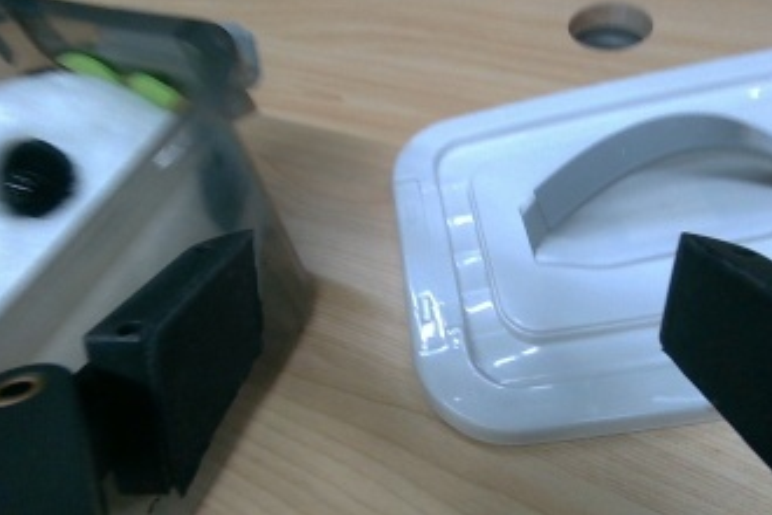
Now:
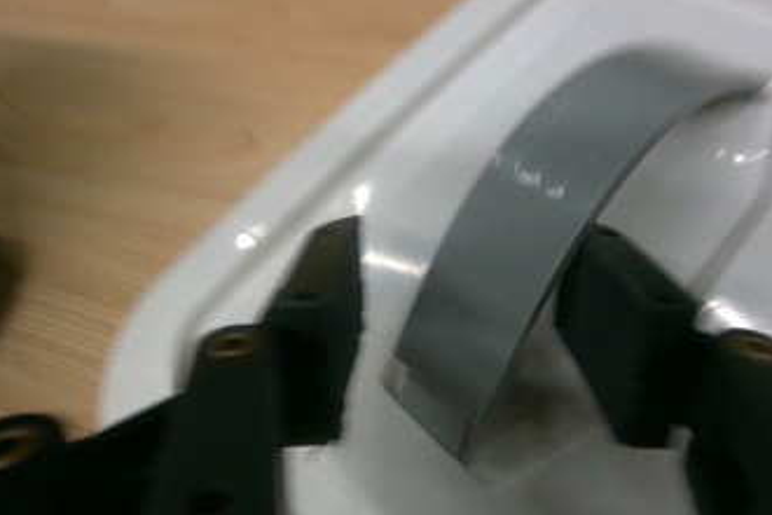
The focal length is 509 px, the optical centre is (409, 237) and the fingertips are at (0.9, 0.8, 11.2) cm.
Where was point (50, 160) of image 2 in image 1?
[315, 213]
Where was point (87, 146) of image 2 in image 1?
[342, 206]
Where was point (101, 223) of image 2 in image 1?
[361, 263]
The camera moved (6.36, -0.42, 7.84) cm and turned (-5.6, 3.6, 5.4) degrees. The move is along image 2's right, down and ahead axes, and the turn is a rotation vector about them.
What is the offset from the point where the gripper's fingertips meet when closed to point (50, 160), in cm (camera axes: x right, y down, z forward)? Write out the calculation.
In image 1: (315, 213)
Lens distortion: small
Corrected for the turn = (315, 213) rotated by (5.6, -3.6, -5.4) degrees = (276, 173)
Disparity in x = 276 - 50 = 226 px
Pixels from centre = 276 - 409 = -133 px
Depth = (focal length * move right - pixels from centre * move ahead) / disparity = (509 * 6.36 - (-133) * 7.84) / 226 = (3237.24 - (-1042.72)) / 226 = 4279.96 / 226 = 18.9 cm
Right of the camera ~ -13.5 cm
Down from the camera ~ -2.9 cm
Offset = (right, down, depth) - fingertips = (-13.5, -2.9, 18.9) - (0.9, 0.8, 11.2) = (-14.4, -3.7, 7.7) cm
Would the fingertips close on that exact spot? no
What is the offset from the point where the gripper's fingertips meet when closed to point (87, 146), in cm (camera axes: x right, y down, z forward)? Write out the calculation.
In image 1: (342, 206)
Lens distortion: small
Corrected for the turn = (342, 206) rotated by (5.6, -3.6, -5.4) degrees = (303, 163)
Disparity in x = 303 - 87 = 216 px
Pixels from centre = 303 - 409 = -106 px
Depth = (focal length * move right - pixels from centre * move ahead) / disparity = (509 * 6.36 - (-106) * 7.84) / 216 = (3237.24 - (-831.04)) / 216 = 4068.28 / 216 = 18.8 cm
Right of the camera = (x - centre x) * depth / focal length = (87 - 409) * 18.8 / 509 = -11.9 cm
Down from the camera = (y - centre y) * depth / focal length = (146 - 237) * 18.8 / 509 = -3.4 cm
Offset = (right, down, depth) - fingertips = (-11.9, -3.4, 18.8) - (0.9, 0.8, 11.2) = (-12.8, -4.2, 7.6) cm
Would the fingertips close on that exact spot? no
